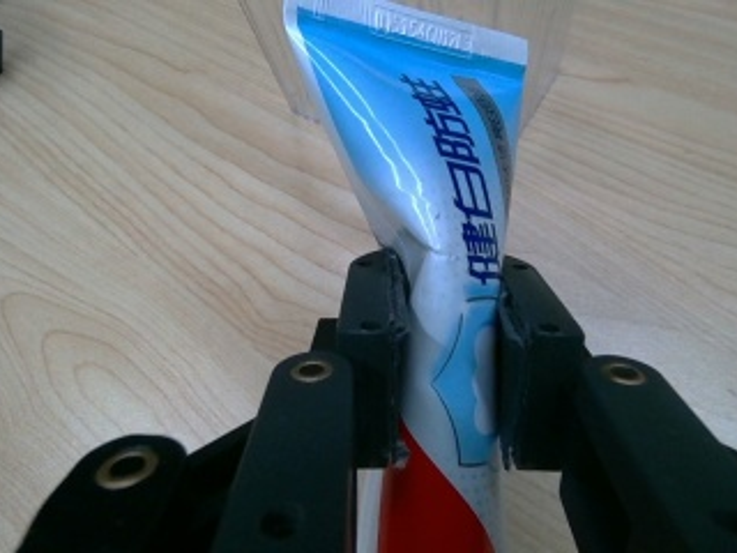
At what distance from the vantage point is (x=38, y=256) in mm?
217

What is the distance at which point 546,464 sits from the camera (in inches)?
3.09

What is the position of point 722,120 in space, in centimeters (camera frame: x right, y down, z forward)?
(14.1, -6.2, 18.9)

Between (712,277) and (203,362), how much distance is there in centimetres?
18.0

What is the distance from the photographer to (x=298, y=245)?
197mm

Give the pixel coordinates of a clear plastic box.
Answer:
(556, 47)

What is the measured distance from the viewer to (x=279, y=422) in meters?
0.062

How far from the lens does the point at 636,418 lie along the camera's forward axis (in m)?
0.060

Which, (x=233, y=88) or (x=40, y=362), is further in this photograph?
(x=233, y=88)

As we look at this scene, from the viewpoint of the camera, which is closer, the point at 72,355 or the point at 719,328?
the point at 719,328

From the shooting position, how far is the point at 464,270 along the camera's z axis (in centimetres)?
8.5

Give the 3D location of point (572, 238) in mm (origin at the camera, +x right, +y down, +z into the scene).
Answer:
(75, -14, 179)

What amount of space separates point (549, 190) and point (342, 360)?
144 mm

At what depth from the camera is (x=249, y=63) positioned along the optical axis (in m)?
0.248

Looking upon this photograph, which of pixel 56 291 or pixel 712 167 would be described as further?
pixel 56 291

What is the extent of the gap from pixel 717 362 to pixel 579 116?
0.109 meters

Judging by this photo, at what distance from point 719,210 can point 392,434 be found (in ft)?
0.531

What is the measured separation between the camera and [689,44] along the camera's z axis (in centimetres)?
20.9
